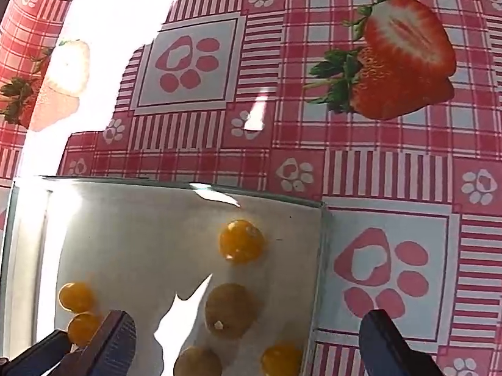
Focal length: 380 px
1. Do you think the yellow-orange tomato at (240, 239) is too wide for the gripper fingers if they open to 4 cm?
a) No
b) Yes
a) No
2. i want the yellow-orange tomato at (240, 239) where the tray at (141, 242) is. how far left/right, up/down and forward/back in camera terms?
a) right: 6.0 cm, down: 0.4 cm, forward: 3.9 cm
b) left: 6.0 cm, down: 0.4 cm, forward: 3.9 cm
b) left: 6.0 cm, down: 0.4 cm, forward: 3.9 cm
